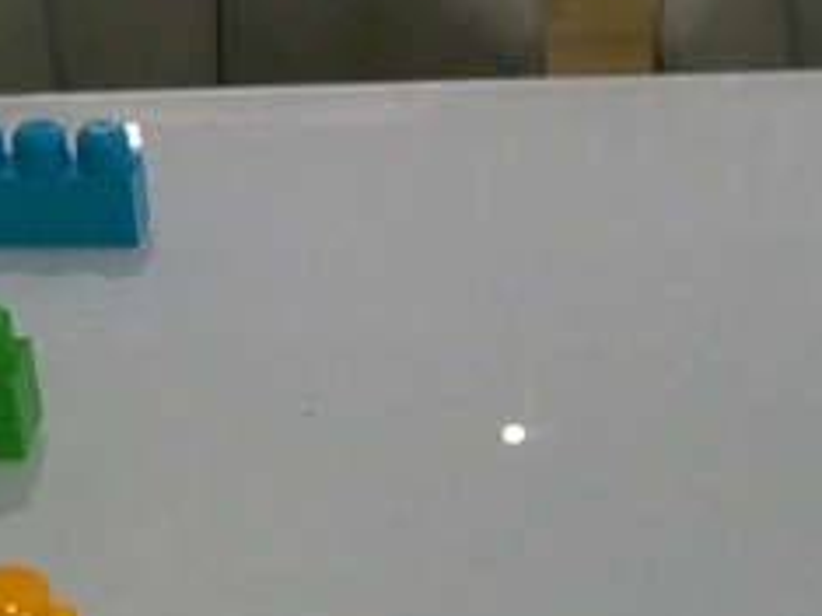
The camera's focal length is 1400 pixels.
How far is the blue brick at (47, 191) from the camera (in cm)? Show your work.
True span ≈ 6.1 cm
Edge pixels: (47, 120), (47, 243)
Apparent span = 243 - 120 = 123 px
Depth = focal length * true span / apparent span = 1400 * 6.1 / 123 = 69.4 cm
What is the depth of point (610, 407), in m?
0.570
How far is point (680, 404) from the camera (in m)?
0.571
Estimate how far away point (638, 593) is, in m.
0.473
